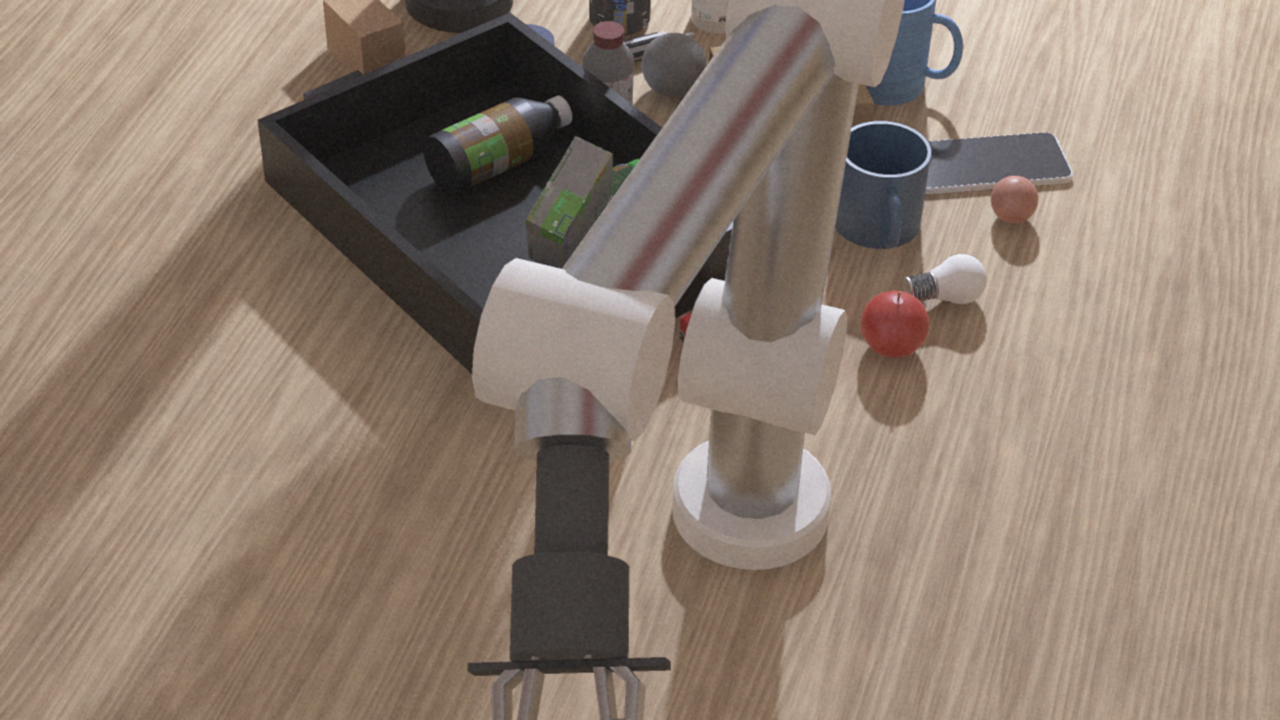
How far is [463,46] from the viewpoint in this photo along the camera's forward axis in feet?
7.036

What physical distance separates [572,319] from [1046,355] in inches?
27.19

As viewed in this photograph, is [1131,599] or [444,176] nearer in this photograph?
[1131,599]

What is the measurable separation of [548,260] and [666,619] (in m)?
0.382

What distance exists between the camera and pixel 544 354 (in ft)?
4.506

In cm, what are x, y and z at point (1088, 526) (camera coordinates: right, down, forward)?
(37.3, 13.9, 177.6)

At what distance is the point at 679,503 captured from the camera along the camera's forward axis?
1.741m

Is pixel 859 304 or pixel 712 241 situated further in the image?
pixel 859 304

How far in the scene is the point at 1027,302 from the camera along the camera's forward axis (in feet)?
6.499

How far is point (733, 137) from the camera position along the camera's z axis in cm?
144.0

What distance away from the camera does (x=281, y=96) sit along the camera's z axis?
7.186 feet

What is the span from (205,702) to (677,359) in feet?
1.752

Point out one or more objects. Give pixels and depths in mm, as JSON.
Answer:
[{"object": "bulb", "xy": [949, 281], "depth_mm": 1948}, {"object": "box", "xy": [569, 204], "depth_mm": 1862}]

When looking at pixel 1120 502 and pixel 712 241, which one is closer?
pixel 712 241

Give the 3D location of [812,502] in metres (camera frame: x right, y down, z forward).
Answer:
(0.141, 0.116, 1.742)

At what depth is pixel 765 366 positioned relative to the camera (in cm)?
160.6

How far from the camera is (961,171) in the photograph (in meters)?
2.110

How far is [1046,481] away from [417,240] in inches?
24.91
